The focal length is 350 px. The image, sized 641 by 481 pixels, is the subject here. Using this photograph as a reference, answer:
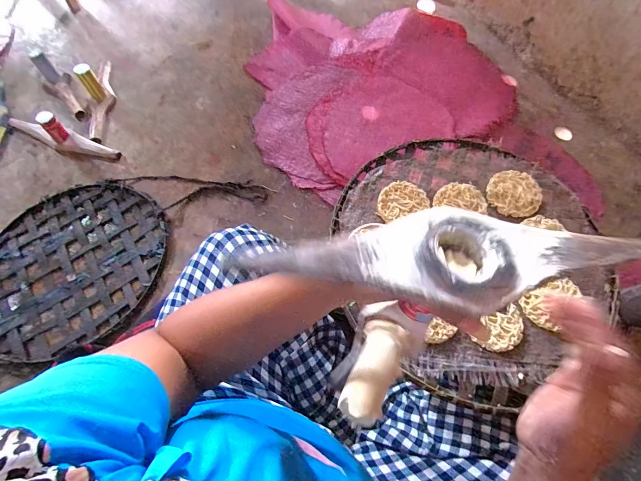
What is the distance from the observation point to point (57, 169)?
83.7 centimetres

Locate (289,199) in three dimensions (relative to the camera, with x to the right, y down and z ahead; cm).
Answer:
(-7.0, -9.3, 78.6)

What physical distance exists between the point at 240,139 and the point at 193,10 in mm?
567

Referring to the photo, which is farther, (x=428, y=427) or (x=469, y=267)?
(x=428, y=427)

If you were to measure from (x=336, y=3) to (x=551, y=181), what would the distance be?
0.915m

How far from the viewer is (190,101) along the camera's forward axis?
92.5 centimetres

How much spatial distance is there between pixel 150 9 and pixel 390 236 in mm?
1273

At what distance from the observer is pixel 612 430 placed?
23.3 cm

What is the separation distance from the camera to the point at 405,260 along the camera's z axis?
0.667ft

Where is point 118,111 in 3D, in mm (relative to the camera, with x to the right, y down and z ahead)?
(-519, -330, 889)

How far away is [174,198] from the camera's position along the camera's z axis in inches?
30.55

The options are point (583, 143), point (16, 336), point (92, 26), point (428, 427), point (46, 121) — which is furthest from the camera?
point (92, 26)

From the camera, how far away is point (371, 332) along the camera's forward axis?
0.333 metres

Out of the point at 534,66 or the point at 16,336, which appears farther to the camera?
the point at 534,66

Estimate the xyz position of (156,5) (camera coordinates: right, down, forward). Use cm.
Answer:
(-52.1, -74.4, 109.7)

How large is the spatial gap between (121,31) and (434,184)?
106.2cm

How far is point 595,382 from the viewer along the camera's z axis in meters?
0.234

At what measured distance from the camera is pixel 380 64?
92.3 centimetres

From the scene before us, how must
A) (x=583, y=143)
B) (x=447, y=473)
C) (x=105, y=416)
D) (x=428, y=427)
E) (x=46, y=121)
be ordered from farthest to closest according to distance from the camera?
(x=583, y=143)
(x=46, y=121)
(x=428, y=427)
(x=447, y=473)
(x=105, y=416)

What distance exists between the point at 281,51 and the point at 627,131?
0.892 meters

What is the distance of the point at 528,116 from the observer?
0.891m

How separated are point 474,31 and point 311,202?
0.796 meters
